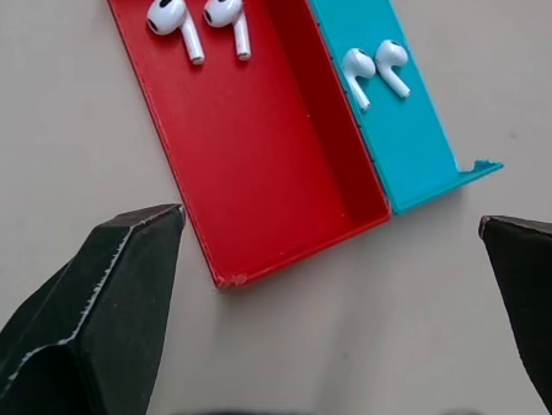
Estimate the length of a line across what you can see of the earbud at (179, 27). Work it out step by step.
Actual span: about 2.6 cm
Edge pixels: (153, 1), (202, 49)
Span in the image = sqrt((202 - 153)^2 + (49 - 1)^2) = 69 px
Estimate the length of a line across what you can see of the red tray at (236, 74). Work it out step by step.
Actual span: about 7.7 cm
Edge pixels: (149, 109), (322, 41)
Span in the image = sqrt((322 - 149)^2 + (109 - 41)^2) = 186 px
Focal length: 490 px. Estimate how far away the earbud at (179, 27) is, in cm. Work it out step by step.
Distance from the camera = focal length * actual span / span in the image = 490 * 2.6 / 69 = 18.5 cm
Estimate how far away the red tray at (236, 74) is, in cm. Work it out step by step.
Distance from the camera = focal length * actual span / span in the image = 490 * 7.7 / 186 = 20.3 cm
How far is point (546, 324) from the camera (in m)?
0.08
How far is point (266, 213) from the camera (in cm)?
20.8
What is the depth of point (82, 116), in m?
0.19
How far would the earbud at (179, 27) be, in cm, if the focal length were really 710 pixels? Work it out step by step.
Distance from the camera = focal length * actual span / span in the image = 710 * 2.6 / 69 = 26.8 cm
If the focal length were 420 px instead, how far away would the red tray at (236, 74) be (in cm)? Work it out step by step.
Distance from the camera = focal length * actual span / span in the image = 420 * 7.7 / 186 = 17.4 cm
